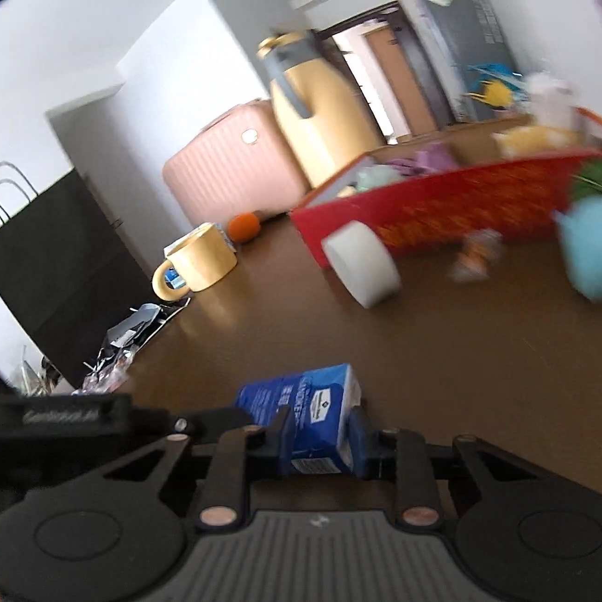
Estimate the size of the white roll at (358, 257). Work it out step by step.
Real span: about 6.2 cm
Edge pixels: (340, 228), (384, 298)
Apparent span = sqrt((384 - 340)^2 + (298 - 228)^2) = 83 px
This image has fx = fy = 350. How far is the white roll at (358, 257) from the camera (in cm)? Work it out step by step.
Distance = focal length * real span / apparent span = 350 * 6.2 / 83 = 26.1 cm
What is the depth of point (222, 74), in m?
2.265
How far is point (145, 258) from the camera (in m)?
4.170
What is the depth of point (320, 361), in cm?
24.6
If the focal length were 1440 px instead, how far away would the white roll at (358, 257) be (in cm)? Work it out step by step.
Distance = focal length * real span / apparent span = 1440 * 6.2 / 83 = 107.6 cm
